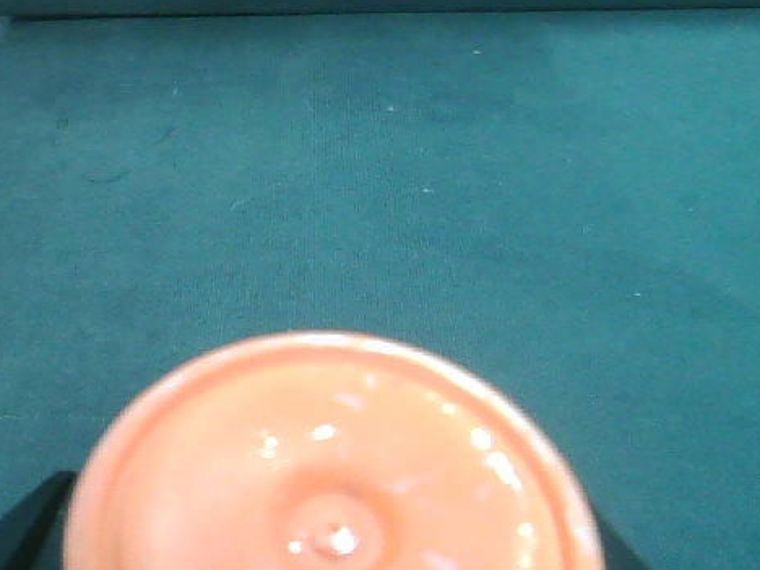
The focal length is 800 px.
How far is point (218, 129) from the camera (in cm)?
70.2
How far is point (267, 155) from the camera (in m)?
0.672
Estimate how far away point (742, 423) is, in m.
0.473
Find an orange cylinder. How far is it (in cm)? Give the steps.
Position in the image: (320, 526)
Edges: (69, 524), (593, 524)
Apparent size = 593 - 69 = 524 px
Real size ≈ 5.7 cm
Depth = focal length × real size / apparent size = 800 × 5.7 / 524 = 8.7 cm
